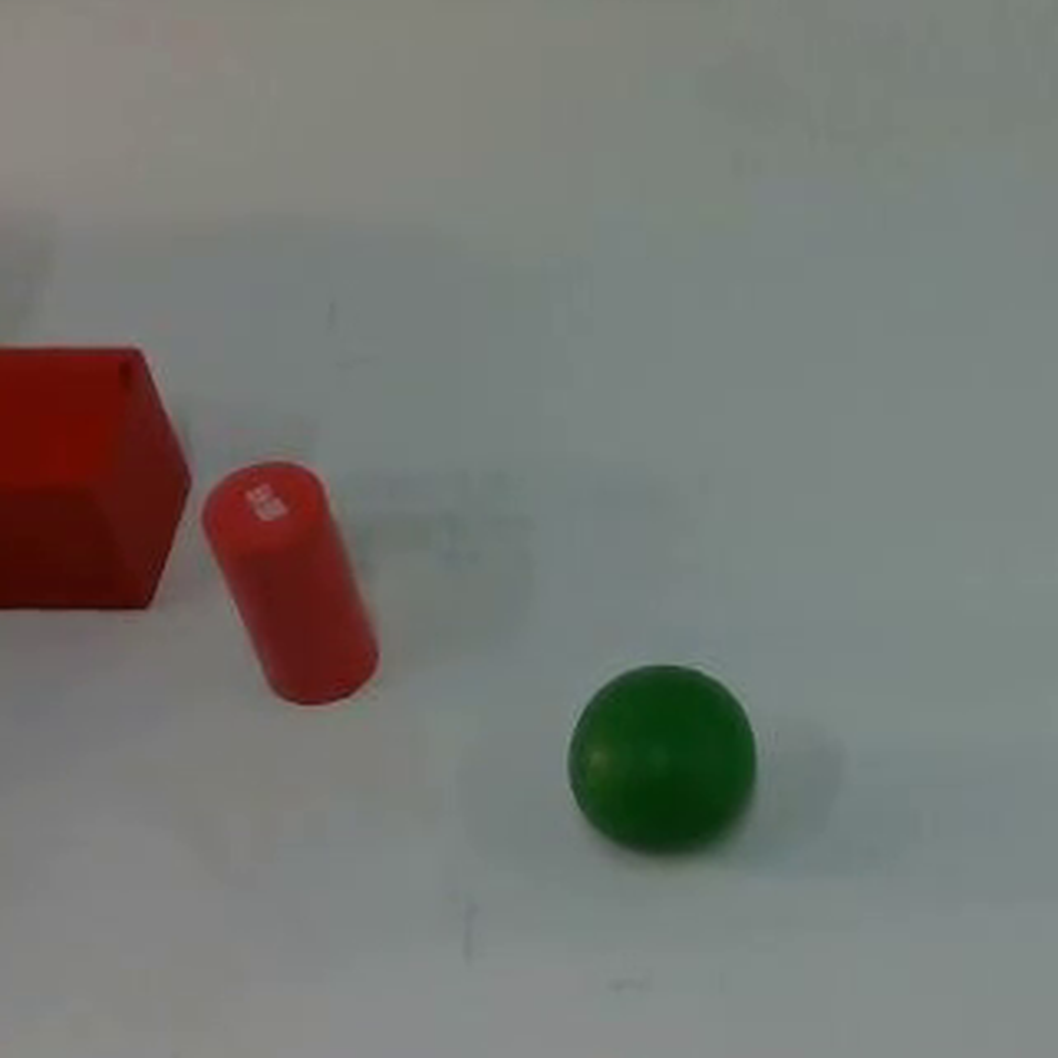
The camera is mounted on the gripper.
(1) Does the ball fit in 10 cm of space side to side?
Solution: Yes
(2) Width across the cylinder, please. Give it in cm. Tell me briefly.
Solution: The cylinder is approximately 2.8 cm in width.
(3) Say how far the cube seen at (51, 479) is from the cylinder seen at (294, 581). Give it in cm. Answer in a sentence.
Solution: As the crow flies, the cube to the cylinder is 7.2 cm.
